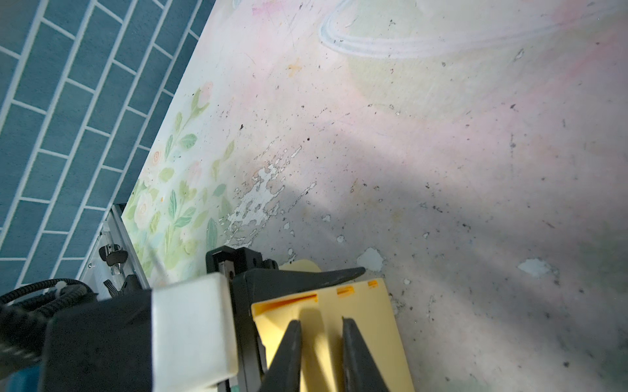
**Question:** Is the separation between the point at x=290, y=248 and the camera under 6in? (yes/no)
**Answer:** No.

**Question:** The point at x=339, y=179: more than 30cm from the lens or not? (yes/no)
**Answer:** No.

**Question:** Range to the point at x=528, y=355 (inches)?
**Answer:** About 5.0in.

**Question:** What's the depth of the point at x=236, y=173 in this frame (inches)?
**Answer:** About 11.6in.

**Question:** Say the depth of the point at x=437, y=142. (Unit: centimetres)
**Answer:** About 17.4cm.

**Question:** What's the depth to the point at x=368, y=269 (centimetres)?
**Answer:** About 18.4cm.

